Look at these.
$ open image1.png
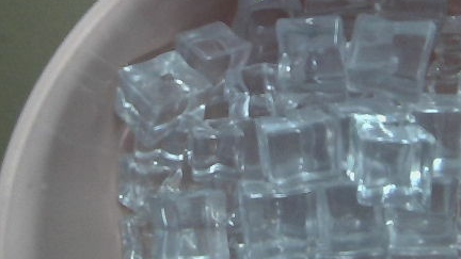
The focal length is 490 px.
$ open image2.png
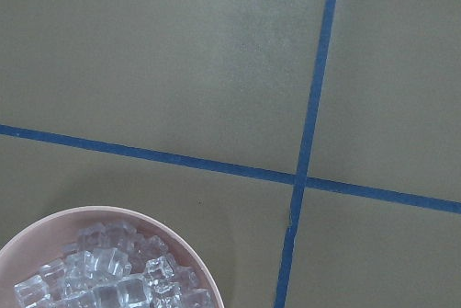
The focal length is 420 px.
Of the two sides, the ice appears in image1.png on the right.
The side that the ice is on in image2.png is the left.
